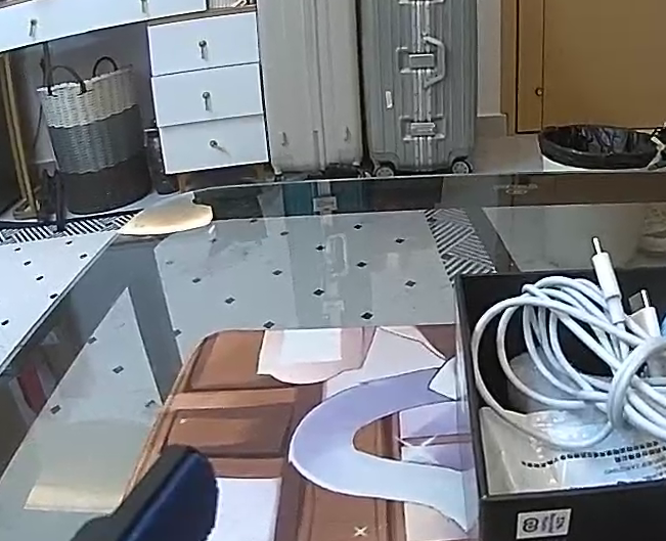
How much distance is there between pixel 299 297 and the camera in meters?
0.400

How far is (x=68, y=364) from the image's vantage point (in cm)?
35.0

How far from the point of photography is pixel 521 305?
0.686ft

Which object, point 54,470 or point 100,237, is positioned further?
point 100,237

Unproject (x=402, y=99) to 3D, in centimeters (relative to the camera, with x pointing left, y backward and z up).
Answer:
(-19.4, -180.6, 50.4)

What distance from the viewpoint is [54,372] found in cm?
34.4

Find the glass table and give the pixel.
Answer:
(96,363)

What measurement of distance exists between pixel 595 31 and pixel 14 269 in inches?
85.80

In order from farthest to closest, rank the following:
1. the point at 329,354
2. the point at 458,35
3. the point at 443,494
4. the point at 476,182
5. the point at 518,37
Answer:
1. the point at 518,37
2. the point at 458,35
3. the point at 476,182
4. the point at 329,354
5. the point at 443,494

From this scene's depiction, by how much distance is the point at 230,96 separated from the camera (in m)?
1.842

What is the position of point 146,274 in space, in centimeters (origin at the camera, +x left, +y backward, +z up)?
(13.9, -45.3, -0.3)

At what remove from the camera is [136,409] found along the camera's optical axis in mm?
304

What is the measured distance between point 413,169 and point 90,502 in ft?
5.764

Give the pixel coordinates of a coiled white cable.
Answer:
(639, 374)

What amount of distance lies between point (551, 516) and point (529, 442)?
5.4cm

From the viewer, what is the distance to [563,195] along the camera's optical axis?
1.729 feet

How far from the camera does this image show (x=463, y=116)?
1838 millimetres

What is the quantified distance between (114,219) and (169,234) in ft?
4.955

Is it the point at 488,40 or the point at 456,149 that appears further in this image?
the point at 488,40
